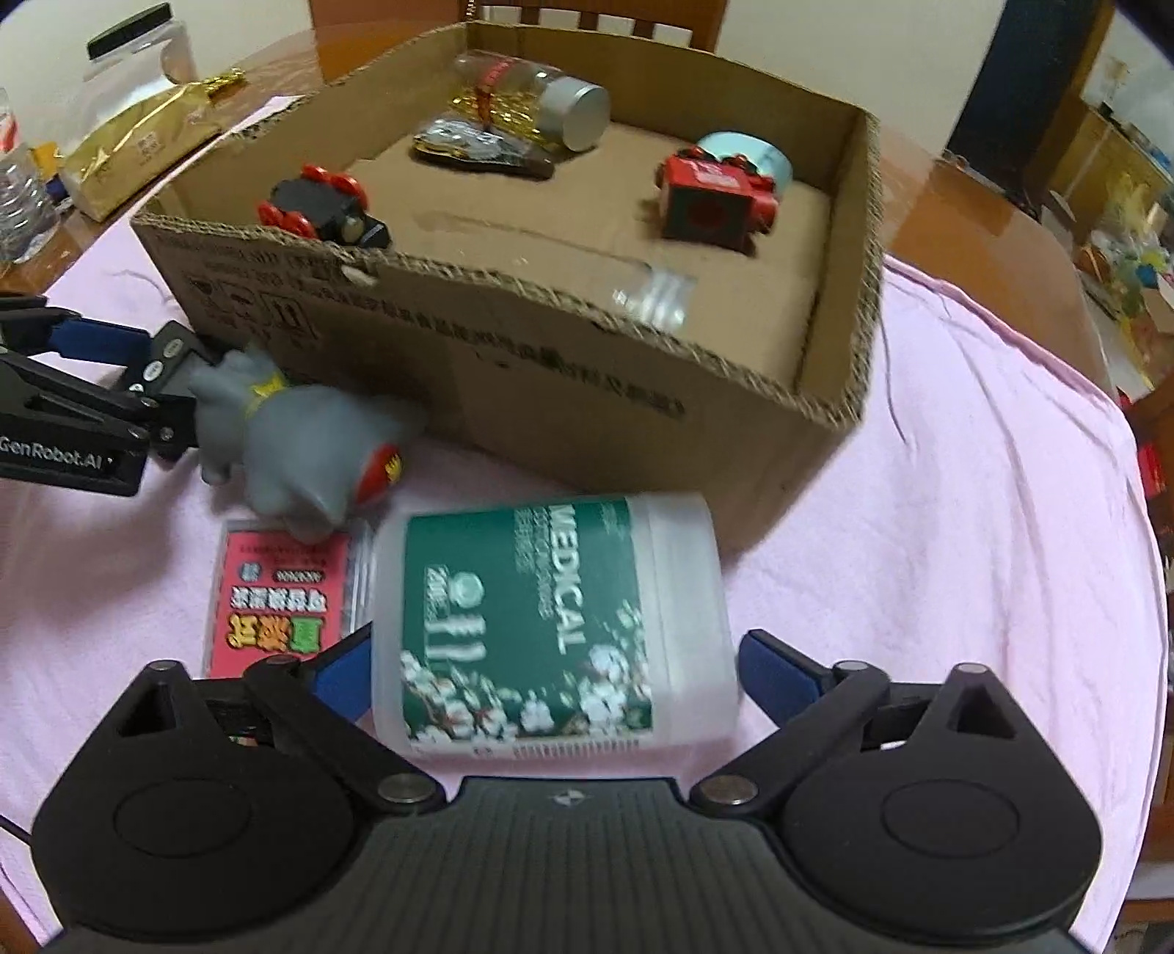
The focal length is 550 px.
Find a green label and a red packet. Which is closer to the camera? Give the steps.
Green label: at (543, 624), depth ≈ 12.0 cm
Red packet: at (279, 594), depth ≈ 15.0 cm
Comparison: 12.0 < 15.0
Answer: green label
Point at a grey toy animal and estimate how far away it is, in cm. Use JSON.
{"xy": [308, 448], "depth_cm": 13.5}
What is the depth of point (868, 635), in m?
0.16
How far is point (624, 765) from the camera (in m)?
0.14
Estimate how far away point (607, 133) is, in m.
0.27
